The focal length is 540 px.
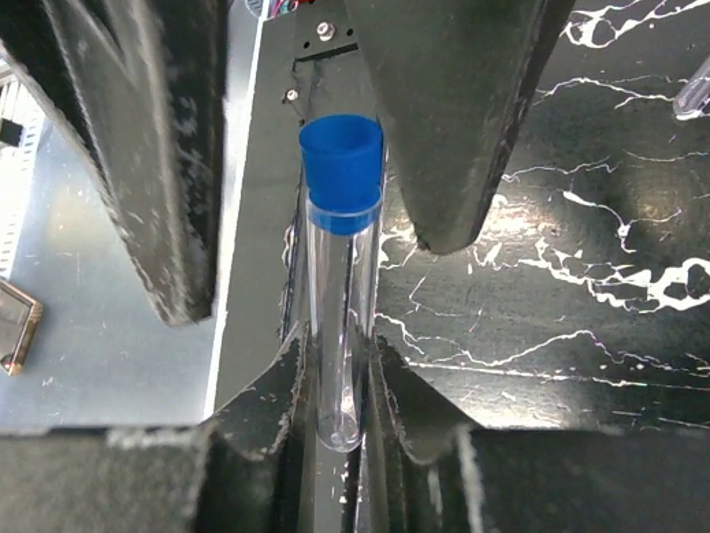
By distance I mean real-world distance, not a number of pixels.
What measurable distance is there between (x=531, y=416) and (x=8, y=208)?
628mm

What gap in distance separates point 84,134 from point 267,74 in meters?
0.396

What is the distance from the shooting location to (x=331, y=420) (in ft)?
0.406

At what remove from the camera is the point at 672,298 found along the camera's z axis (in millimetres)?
268

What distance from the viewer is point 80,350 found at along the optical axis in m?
0.501

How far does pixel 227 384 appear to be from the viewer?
0.398m

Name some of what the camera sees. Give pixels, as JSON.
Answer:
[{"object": "clear blue-capped tube", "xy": [341, 275]}]

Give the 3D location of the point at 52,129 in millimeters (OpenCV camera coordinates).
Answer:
(-352, -160, 614)

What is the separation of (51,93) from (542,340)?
0.272 meters

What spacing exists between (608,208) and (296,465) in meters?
0.272

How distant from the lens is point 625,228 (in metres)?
0.285

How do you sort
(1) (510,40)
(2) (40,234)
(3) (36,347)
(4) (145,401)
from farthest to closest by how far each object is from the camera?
(2) (40,234), (3) (36,347), (4) (145,401), (1) (510,40)

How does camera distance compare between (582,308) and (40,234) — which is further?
(40,234)

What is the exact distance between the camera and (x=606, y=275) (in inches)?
11.25

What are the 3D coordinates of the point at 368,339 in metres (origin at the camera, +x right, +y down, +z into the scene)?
(0.003, 0.015, 0.113)

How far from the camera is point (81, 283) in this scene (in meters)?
0.522

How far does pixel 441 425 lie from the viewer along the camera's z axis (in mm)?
79

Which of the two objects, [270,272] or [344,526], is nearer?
[344,526]
